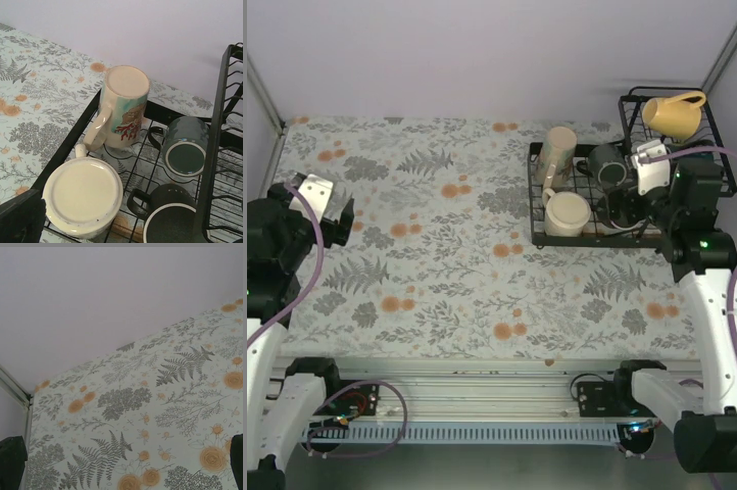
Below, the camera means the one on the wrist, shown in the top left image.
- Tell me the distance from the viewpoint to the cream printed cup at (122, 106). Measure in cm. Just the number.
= 33.9
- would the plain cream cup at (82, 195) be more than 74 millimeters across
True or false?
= true
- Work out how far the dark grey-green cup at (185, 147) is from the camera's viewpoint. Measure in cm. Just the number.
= 36.6
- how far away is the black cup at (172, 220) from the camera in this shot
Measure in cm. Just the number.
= 26.7
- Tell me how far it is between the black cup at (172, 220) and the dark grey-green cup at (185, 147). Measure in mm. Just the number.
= 132
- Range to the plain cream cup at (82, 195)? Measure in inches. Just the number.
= 11.0
